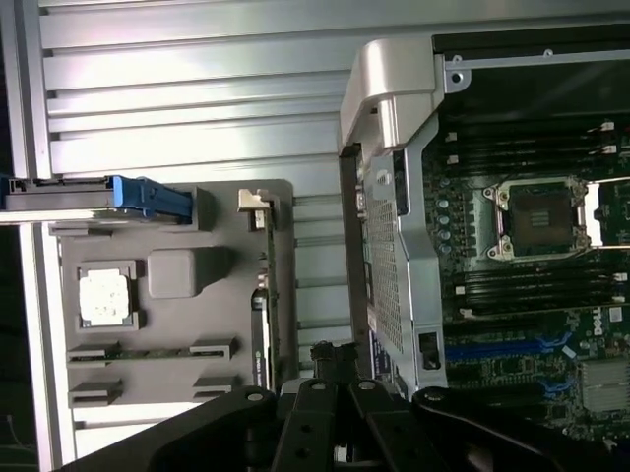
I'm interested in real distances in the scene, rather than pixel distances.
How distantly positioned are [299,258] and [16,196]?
0.224 meters

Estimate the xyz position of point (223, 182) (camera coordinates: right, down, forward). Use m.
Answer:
(-0.085, -0.055, 0.365)

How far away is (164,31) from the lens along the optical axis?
1.206 feet

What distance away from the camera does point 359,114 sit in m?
0.235

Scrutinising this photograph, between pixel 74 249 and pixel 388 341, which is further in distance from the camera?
pixel 74 249

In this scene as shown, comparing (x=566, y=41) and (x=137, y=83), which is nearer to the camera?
(x=566, y=41)

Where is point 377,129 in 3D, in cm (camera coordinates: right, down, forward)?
(4.6, -8.0, 27.8)

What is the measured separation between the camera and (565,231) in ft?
1.164

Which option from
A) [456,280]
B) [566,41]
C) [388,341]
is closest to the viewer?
[566,41]

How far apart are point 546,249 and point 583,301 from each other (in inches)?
2.31

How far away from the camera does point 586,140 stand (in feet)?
1.156

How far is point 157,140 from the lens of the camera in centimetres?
37.0

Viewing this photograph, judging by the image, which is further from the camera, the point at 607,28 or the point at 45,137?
the point at 45,137

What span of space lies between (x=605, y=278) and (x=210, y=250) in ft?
1.159

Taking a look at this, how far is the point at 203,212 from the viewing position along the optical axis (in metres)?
0.339

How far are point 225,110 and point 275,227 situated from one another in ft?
0.417

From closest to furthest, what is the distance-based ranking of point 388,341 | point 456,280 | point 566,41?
point 566,41
point 388,341
point 456,280

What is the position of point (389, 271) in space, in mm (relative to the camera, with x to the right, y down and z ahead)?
(49, 20, 250)

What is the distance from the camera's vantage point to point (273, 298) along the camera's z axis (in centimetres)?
30.0

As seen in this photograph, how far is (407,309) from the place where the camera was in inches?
8.40

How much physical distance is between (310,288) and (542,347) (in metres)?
0.218

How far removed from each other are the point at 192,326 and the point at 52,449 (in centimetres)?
18.4

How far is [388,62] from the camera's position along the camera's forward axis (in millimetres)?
204
